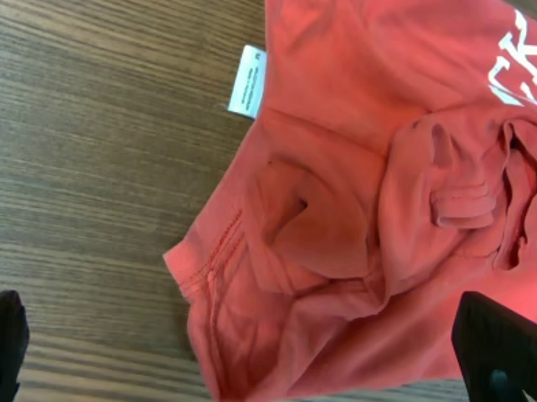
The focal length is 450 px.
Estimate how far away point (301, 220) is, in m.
0.211
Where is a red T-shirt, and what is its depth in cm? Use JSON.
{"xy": [424, 185], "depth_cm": 22.1}
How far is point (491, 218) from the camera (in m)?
0.235
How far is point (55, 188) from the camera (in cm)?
18.7
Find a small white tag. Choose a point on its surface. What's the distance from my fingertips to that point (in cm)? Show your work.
Where the fingertips would meet: at (239, 314), depth ~ 9.5 cm
Small white tag: at (248, 92), depth ~ 21.4 cm
Ahead = object depth - fingertip depth = 21.4 - 9.5 = 11.9 cm
Right of the fingertips ~ 0.3 cm
Down from the fingertips ~ -6.5 cm
Straight-line distance = sqrt(ahead**2 + right**2 + down**2) = sqrt(11.9**2 + 0.3**2 + (-6.5)**2) = 13.6 cm
